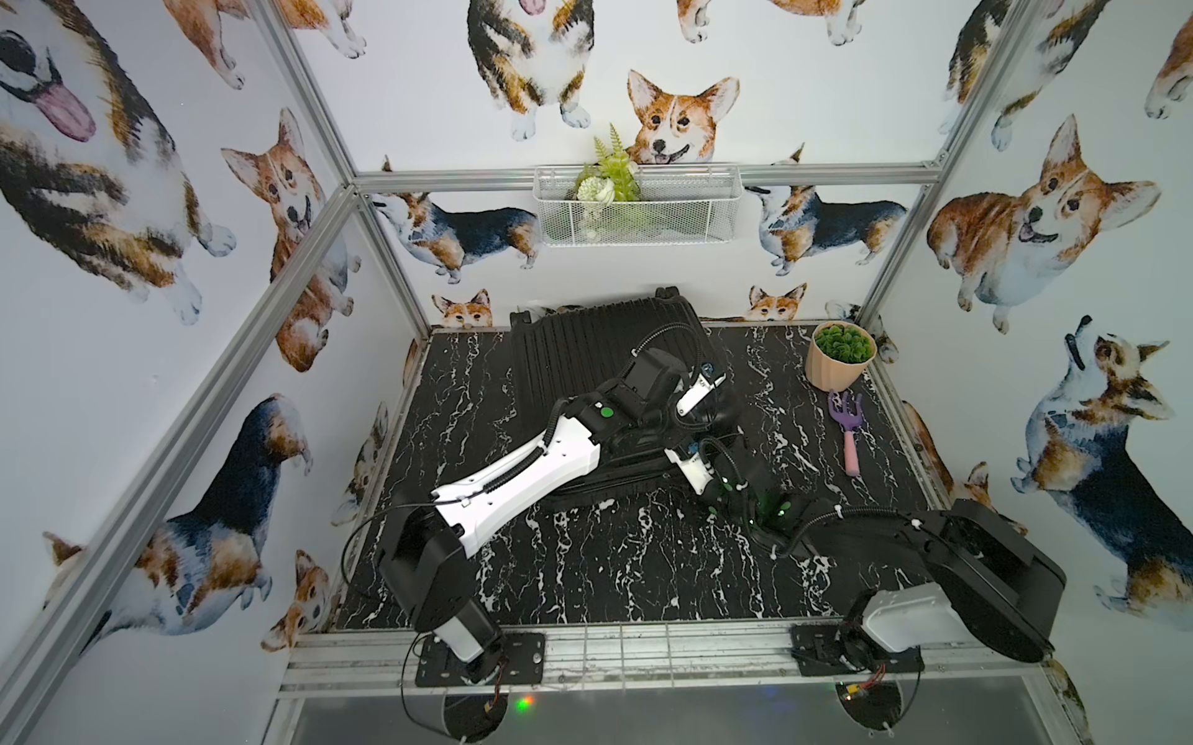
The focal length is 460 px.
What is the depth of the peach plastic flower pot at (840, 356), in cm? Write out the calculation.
True size ≈ 14.7 cm
Edges: (806, 356), (875, 356)
Size in pixels = 875 − 806 = 69 px
Distance from the camera = focal length × true size ÷ size in pixels = 460 × 14.7 ÷ 69 = 98.0 cm
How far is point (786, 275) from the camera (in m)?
1.178
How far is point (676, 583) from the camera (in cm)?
82.9
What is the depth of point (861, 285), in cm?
119.7
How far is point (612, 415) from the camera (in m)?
0.564
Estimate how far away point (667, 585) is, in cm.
82.8
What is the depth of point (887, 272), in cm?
113.4
